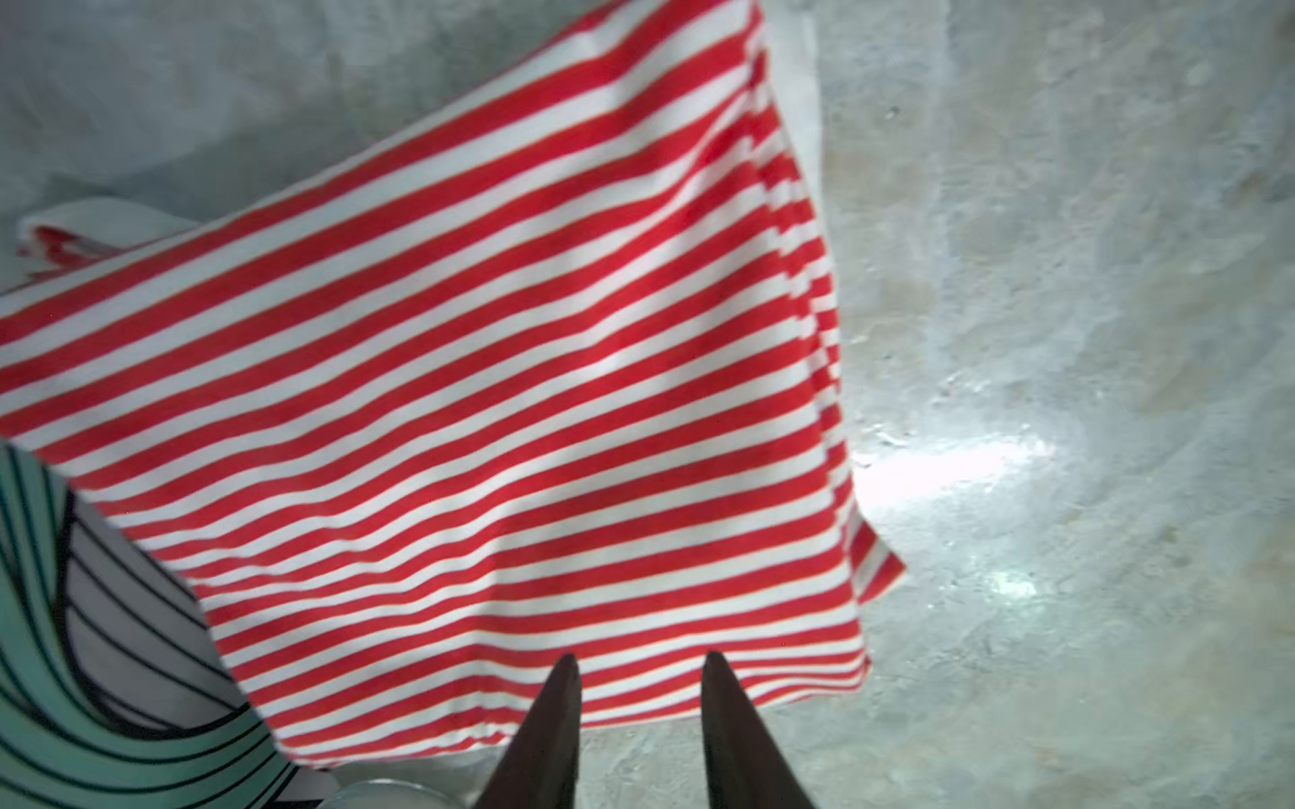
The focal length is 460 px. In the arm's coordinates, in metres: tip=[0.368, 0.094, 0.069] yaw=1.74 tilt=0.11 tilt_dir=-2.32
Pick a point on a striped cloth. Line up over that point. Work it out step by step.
Striped cloth: at (447, 406)
Spot straight below the gripper: (643, 557)
Offset right in the image: about -0.052 m
Offset up in the image: about 0.039 m
Image right, in the arm's axes = (cos(yaw), sin(yaw)) = (cos(1.74), sin(1.74)) = (-0.168, 0.986)
Image up, in the arm's axes = (-sin(yaw), cos(yaw)) = (-0.986, -0.168)
Move = offset right * image right + offset up * image up = -0.052 * (-0.168, 0.986) + 0.039 * (-0.986, -0.168) = (-0.030, -0.058) m
Goal = tip + move = (0.368, 0.094) + (-0.030, -0.058) = (0.338, 0.036) m
Length of the move = sqrt((-0.030)^2 + (-0.058)^2) = 0.065 m
Lined up before the move (within 0.02 m)? 0.065 >= 0.02, so no
